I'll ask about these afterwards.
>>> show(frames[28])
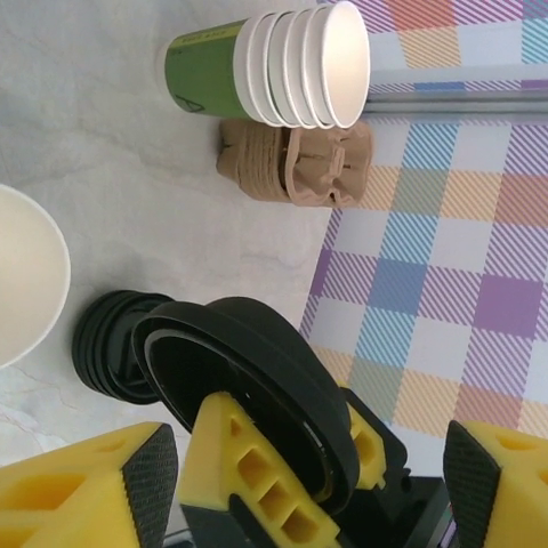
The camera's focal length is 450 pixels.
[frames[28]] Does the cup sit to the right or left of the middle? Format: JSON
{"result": "left"}
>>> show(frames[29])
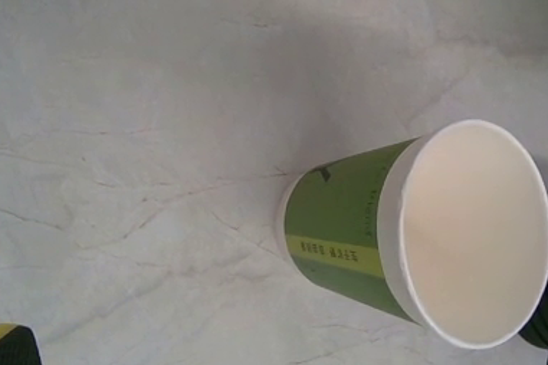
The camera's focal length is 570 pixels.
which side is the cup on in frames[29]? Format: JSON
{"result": "right"}
